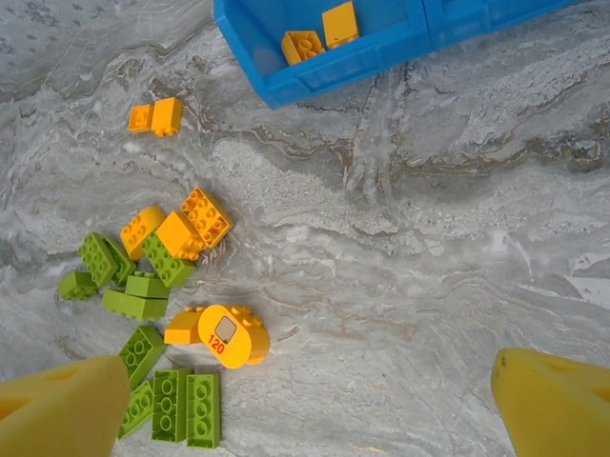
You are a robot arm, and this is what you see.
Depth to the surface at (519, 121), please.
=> Roughly 289 mm.
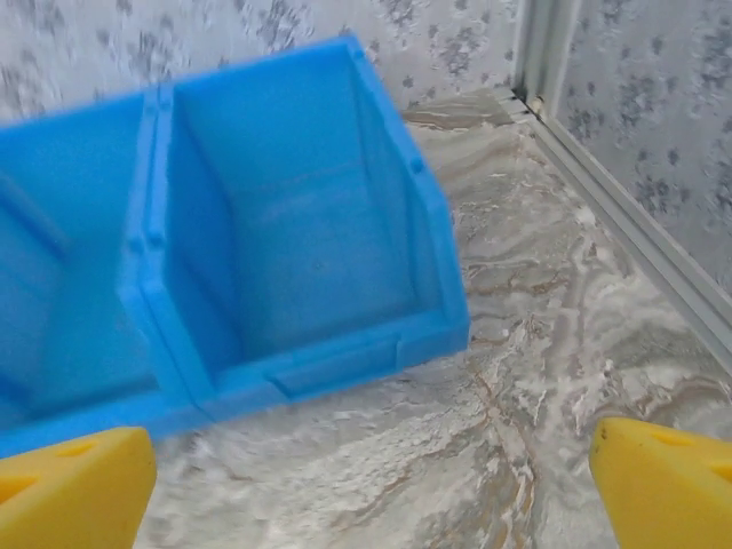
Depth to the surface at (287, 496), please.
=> Roughly 250 mm.
